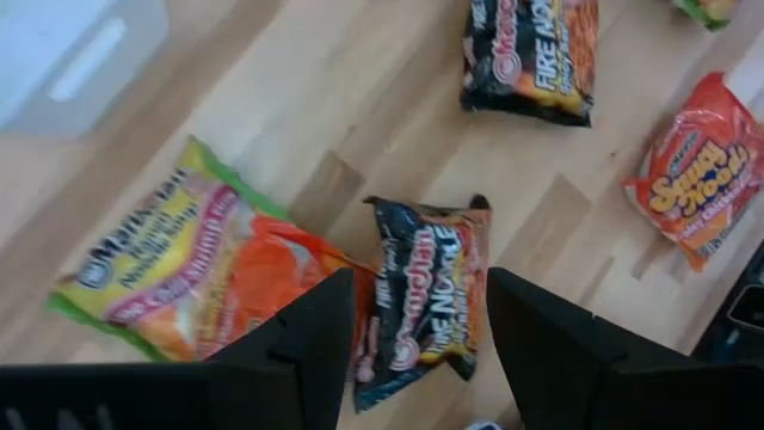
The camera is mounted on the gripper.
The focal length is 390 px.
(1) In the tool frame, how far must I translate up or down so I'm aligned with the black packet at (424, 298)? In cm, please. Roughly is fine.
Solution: 7 cm down
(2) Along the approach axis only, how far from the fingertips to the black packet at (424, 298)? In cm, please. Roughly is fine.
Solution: About 11 cm
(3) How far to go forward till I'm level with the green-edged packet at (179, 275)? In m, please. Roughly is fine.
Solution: About 0.12 m
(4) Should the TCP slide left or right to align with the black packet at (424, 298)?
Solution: Right
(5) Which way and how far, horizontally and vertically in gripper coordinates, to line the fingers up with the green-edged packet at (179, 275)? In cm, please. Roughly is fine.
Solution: 14 cm left / 6 cm down
